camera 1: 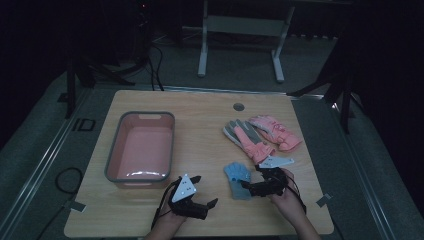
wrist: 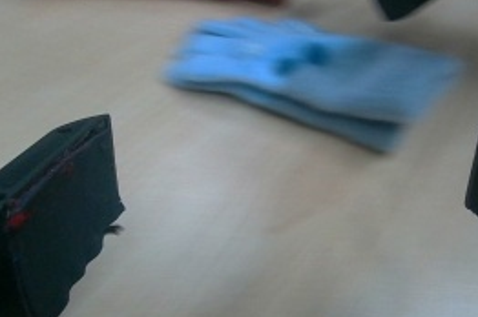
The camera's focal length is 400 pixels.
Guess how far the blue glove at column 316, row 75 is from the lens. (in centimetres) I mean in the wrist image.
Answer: 19.2 cm
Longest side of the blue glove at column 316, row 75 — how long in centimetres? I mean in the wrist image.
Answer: 13.2 cm
